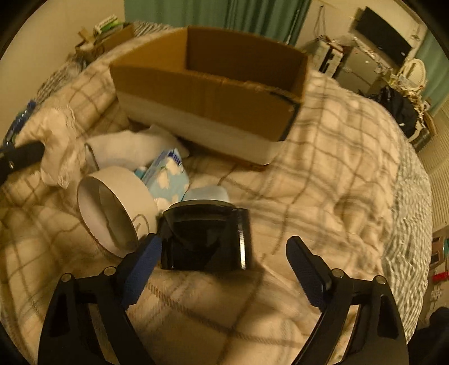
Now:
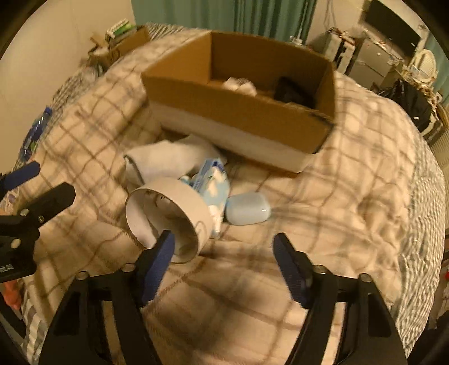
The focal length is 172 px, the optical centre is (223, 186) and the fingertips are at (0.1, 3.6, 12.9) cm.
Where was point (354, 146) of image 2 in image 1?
[331, 142]
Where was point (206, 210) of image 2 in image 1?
[152, 202]
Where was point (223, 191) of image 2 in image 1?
[179, 183]
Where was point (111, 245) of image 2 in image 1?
[67, 235]
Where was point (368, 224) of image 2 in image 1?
[346, 225]
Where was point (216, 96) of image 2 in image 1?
[177, 81]
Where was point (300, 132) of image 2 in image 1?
[262, 116]
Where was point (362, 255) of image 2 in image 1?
[338, 258]
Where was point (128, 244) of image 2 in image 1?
[84, 236]
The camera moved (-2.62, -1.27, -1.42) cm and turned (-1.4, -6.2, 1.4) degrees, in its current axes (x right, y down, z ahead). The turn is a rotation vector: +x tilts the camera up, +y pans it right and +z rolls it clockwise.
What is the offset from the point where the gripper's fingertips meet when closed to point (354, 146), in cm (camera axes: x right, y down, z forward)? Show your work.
Match in image 1: (331, 142)
Lens distortion: too large to triangulate
Estimated depth ≈ 22.3 cm
Right of the camera ≈ 22.2 cm
Down from the camera ≈ -6.7 cm
Offset = (right, down, depth) − fingertips = (22.2, -6.7, 22.3) − (0.1, 3.6, 12.9) = (22.1, -10.3, 9.4) cm
Between the fingers? no
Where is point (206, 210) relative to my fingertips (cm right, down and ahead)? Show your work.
Match in image 1: (152, 202)
Lens distortion: too large to triangulate
Estimated depth ≈ 14.1 cm
Right of the camera = (x − centre x) × depth / focal length = (206 − 223) × 14.1 / 172 = -1.4 cm
Down from the camera = (y − centre y) × depth / focal length = (210 − 186) × 14.1 / 172 = 2.0 cm
Offset = (right, down, depth) − fingertips = (-1.4, 2.0, 14.1) − (0.1, 3.6, 12.9) = (-1.5, -1.6, 1.2) cm
Between the fingers? no
